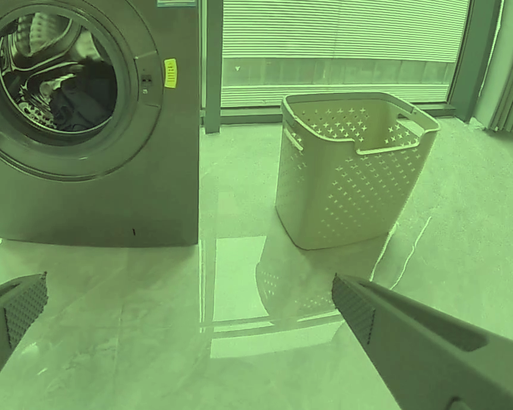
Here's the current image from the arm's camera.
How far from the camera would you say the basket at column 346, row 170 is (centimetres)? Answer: 69.3 cm
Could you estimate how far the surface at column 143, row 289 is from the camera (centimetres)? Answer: 70.7 cm
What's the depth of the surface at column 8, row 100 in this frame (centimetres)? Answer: 48.0 cm
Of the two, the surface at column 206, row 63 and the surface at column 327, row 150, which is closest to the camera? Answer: The surface at column 327, row 150
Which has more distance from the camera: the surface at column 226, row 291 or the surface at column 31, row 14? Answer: The surface at column 226, row 291
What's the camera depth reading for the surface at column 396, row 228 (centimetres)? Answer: 96.2 cm
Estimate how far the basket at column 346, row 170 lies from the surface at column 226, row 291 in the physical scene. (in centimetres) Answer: 38.8 cm
